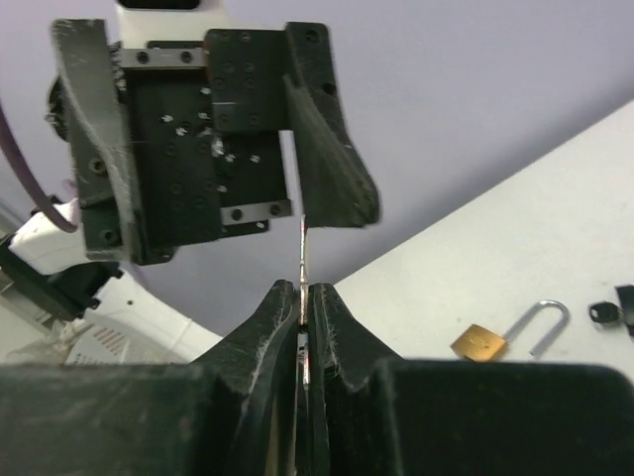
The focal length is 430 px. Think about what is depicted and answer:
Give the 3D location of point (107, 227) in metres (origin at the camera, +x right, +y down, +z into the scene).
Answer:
(-0.092, -0.005, 0.187)

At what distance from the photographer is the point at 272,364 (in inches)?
3.07

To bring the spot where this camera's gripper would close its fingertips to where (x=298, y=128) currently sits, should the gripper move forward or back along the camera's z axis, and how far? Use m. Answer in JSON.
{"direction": "forward", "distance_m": 0.050}

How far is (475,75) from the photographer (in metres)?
0.698

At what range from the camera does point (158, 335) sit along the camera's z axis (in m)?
0.534

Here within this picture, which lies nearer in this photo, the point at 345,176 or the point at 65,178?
the point at 345,176

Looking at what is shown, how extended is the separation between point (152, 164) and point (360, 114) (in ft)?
1.842

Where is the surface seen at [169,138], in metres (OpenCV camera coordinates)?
(-0.070, -0.048, 0.204)

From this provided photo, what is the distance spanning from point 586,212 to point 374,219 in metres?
0.587

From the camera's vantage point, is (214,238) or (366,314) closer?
(214,238)

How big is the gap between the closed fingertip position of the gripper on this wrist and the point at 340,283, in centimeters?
69.2

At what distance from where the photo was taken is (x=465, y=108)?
2.380 feet

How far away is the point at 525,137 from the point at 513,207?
15.2 centimetres

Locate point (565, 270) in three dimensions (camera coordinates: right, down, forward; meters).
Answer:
(0.325, 0.042, 0.564)

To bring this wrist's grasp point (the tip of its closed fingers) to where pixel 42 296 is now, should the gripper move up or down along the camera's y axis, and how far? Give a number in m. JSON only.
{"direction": "down", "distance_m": 0.048}

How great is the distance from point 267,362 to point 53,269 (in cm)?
47.5

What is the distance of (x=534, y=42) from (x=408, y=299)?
456 mm

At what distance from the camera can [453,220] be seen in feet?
2.510

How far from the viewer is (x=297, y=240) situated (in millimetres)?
827

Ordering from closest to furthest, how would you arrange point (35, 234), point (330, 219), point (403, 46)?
point (330, 219) < point (35, 234) < point (403, 46)

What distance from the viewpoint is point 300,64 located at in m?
0.198

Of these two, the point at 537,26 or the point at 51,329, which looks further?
the point at 51,329

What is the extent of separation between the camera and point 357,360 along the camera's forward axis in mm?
80

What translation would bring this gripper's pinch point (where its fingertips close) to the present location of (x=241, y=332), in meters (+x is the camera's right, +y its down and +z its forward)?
(-0.012, 0.003, -0.054)

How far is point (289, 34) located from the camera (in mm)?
202

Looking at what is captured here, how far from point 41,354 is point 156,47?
2.950 meters

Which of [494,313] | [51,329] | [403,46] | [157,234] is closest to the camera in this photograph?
[157,234]
